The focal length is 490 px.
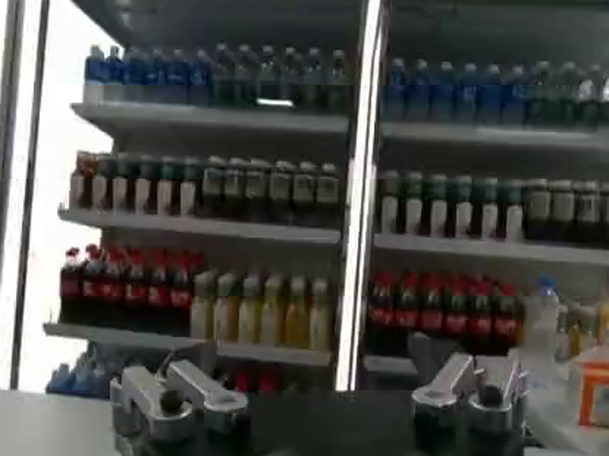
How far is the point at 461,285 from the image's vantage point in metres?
1.457

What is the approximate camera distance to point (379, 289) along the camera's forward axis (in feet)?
4.693

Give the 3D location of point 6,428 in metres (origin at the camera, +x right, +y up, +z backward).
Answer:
(-0.367, -0.247, -0.582)

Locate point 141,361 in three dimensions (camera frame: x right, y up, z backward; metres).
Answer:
(-0.550, -0.450, -1.618)

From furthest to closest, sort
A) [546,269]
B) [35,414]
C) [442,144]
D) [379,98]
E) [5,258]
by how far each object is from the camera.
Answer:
[5,258], [546,269], [442,144], [379,98], [35,414]

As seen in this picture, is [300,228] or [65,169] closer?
[300,228]

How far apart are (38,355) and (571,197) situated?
2.180 m

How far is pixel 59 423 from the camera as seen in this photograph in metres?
0.613

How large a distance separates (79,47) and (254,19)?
1031 millimetres

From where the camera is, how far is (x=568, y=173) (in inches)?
66.94

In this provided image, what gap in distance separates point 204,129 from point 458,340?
1.039 meters

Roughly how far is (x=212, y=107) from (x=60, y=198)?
1.015 metres

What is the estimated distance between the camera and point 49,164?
2176 mm

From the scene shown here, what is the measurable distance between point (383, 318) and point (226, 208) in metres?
0.586

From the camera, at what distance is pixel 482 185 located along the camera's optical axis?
1.441 metres

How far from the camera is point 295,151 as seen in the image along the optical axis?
1762 millimetres

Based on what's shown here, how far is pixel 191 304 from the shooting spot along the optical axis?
147.4 cm

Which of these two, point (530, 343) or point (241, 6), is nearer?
point (530, 343)

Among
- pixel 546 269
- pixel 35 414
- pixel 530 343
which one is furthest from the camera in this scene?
pixel 546 269

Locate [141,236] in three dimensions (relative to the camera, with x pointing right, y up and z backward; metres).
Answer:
(-0.610, -0.033, -1.815)

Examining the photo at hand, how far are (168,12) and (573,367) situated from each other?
154.3cm

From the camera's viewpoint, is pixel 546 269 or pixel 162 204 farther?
pixel 546 269

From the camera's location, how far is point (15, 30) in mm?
2175
